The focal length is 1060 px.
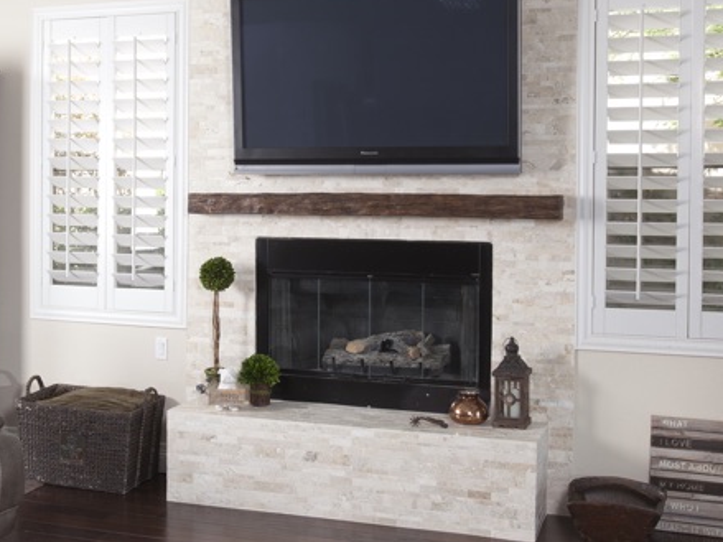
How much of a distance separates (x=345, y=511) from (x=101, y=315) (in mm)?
1768

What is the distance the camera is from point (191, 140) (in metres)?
5.35

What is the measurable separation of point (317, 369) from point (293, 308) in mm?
322

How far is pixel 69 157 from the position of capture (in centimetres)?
560

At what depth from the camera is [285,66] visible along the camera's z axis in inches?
197

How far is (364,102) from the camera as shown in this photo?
4891 mm

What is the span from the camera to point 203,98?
531cm

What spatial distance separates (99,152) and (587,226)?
2.53 meters

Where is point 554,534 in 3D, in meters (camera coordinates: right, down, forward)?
(0.83, 1.14, 4.64)

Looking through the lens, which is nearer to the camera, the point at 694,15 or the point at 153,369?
the point at 694,15

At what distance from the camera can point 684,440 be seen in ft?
15.5

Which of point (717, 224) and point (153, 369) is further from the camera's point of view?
point (153, 369)

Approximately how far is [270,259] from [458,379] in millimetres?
1094

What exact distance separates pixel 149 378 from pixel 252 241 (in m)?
0.96

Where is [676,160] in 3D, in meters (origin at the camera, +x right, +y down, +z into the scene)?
(1.36, -0.48, 4.69)

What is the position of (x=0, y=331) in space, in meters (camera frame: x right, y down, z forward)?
(-2.02, 0.34, 5.84)

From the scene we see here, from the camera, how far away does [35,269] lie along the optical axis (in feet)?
18.7

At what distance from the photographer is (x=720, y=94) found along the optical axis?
4627 mm

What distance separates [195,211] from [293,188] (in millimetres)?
510

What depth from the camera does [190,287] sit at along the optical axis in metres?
5.39
